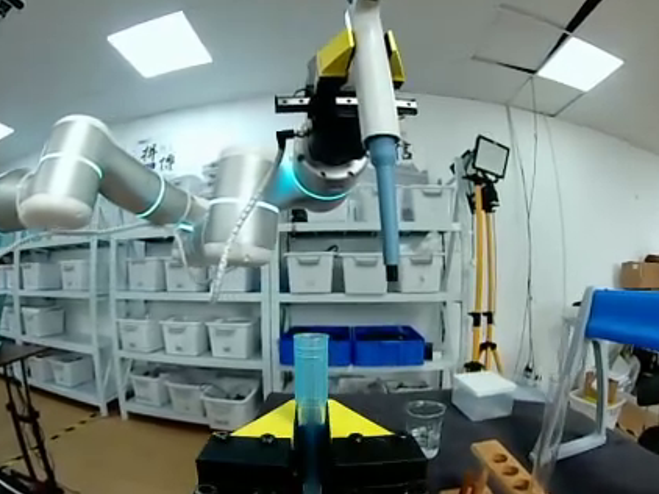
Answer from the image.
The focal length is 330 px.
Q1. Depth of the pipette located at (374, 93) from the viewer?
A1. 20 cm

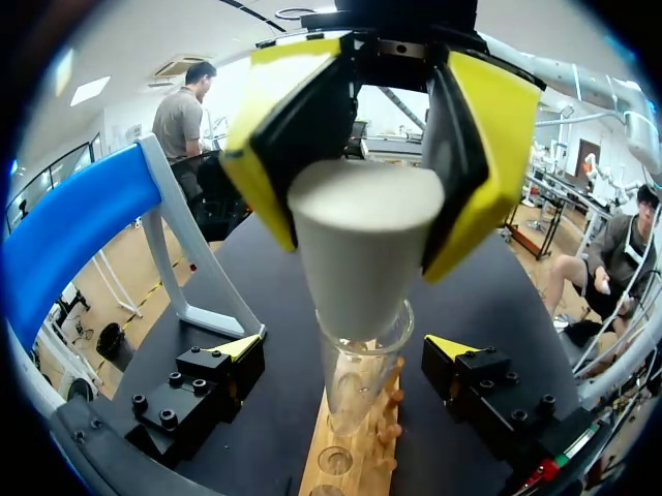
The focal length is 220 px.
Q2. Depth of the spot at (367, 103) from the viewer?
A2. 384 cm

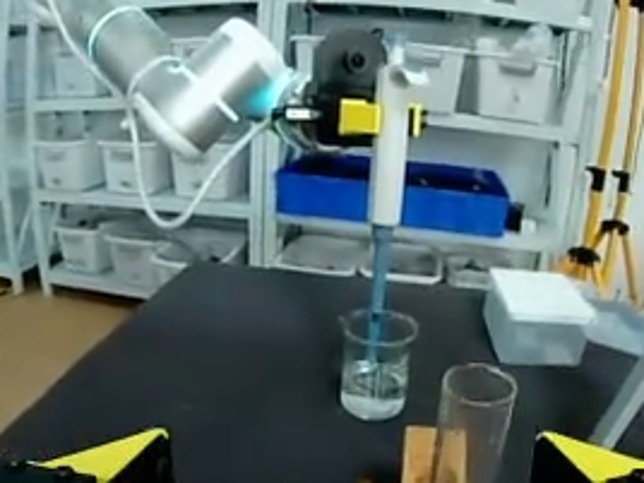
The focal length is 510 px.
Q3. Depth of the spot at (597, 140) from the viewer?
A3. 168 cm

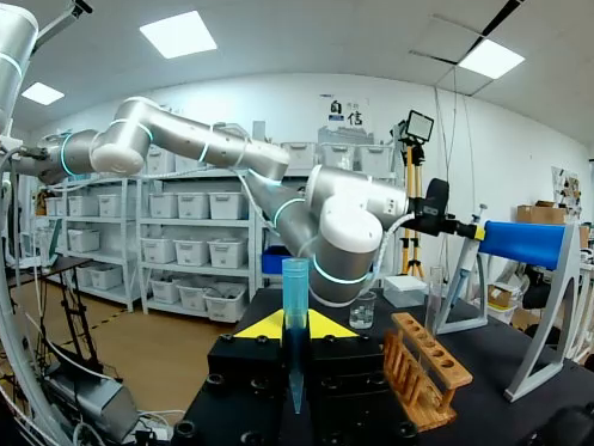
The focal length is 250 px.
Q4. Depth of the spot at (476, 172) from the viewer?
A4. 249 cm

